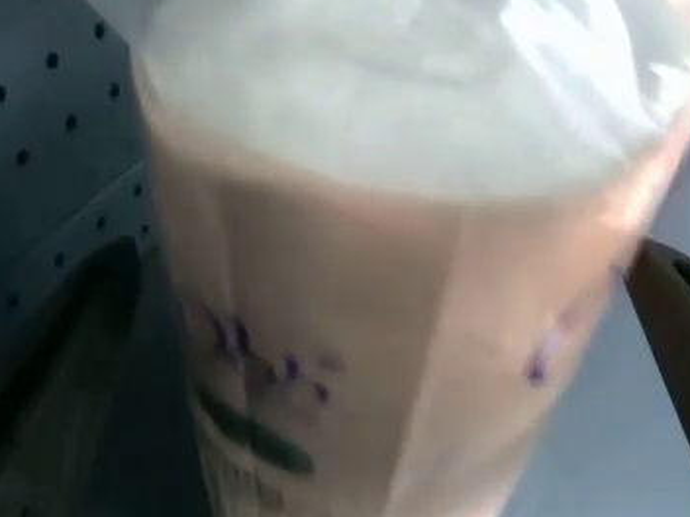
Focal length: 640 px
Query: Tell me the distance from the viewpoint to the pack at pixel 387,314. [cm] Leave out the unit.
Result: 7.6
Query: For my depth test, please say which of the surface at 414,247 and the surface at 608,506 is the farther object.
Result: surface at 608,506
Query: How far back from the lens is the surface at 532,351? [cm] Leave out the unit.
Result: 8.6
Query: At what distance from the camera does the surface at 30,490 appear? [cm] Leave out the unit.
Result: 8.0
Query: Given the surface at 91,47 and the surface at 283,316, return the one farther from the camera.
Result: surface at 91,47
